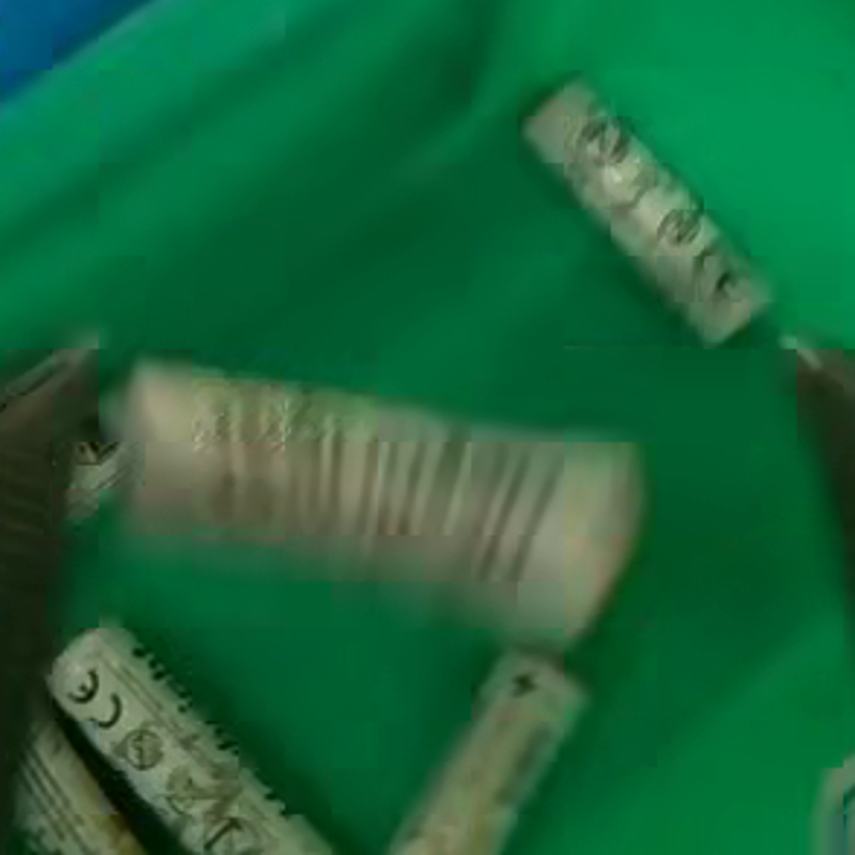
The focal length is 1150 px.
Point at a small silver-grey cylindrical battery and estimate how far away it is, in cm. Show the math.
Pixel: (623, 187)
Opposite edges: (550, 102), (746, 321)
Size in pixels = √((746 - 550)² + (321 - 102)²) = 294 px
Actual size ≈ 5.0 cm
Distance from the camera = focal length × actual size / size in pixels = 1150 × 5.0 / 294 = 19.6 cm
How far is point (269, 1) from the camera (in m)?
0.12
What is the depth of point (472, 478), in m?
0.15
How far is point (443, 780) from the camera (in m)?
0.17
